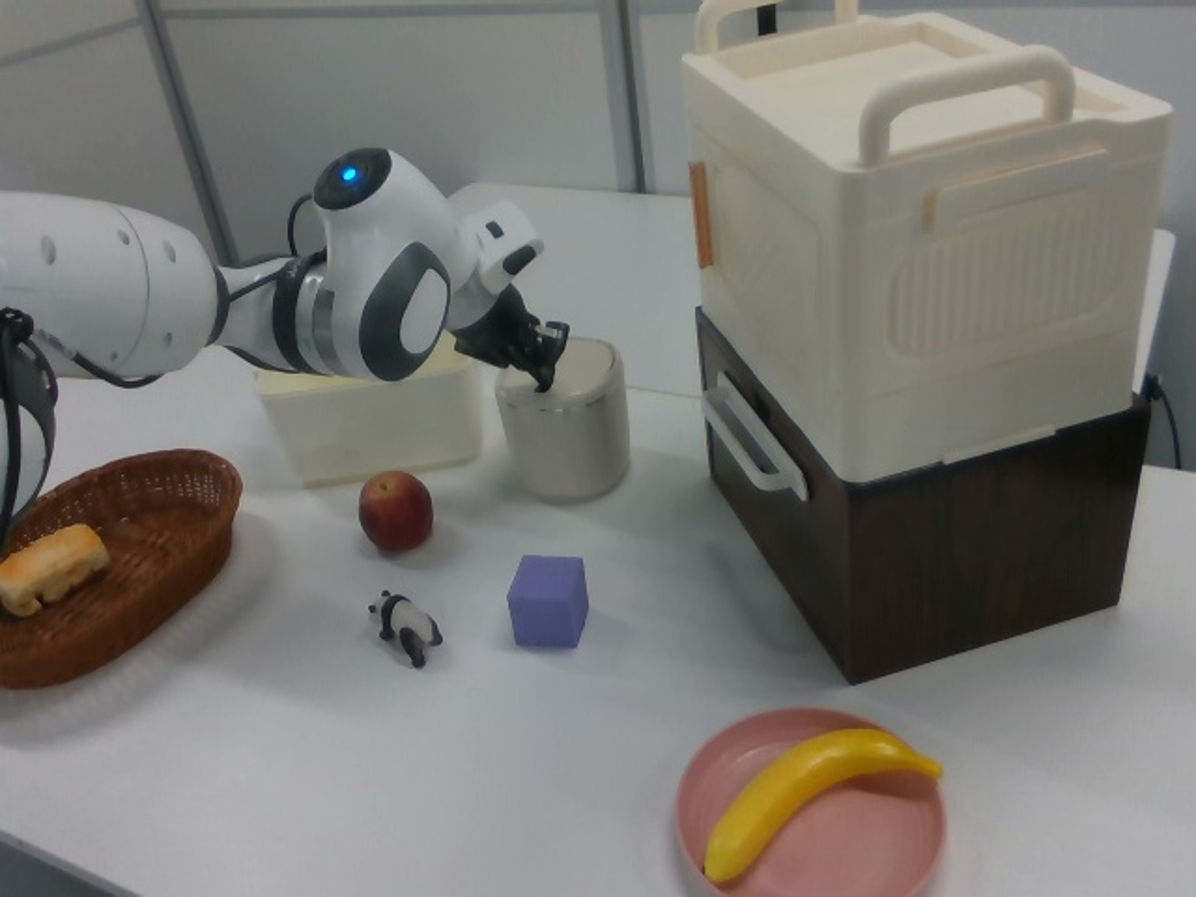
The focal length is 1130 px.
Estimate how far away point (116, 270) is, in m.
0.656
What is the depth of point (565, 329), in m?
1.091
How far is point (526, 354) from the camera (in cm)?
111.2
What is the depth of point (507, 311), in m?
1.041
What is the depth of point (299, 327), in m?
0.901
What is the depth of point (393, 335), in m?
0.883
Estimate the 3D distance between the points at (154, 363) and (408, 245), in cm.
25.8
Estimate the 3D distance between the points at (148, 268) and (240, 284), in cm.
22.8
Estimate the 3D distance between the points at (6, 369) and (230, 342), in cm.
34.2
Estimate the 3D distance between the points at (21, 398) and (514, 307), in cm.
53.6
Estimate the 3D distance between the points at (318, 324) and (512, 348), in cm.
24.3
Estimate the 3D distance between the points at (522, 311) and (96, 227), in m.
0.463
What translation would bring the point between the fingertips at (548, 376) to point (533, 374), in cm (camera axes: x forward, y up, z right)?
-2.5, 0.0, -1.4
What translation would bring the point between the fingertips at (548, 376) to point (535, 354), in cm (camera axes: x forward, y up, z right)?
-4.6, 2.0, -1.1
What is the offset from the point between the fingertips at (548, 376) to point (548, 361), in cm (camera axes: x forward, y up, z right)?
-6.8, 1.0, 0.3
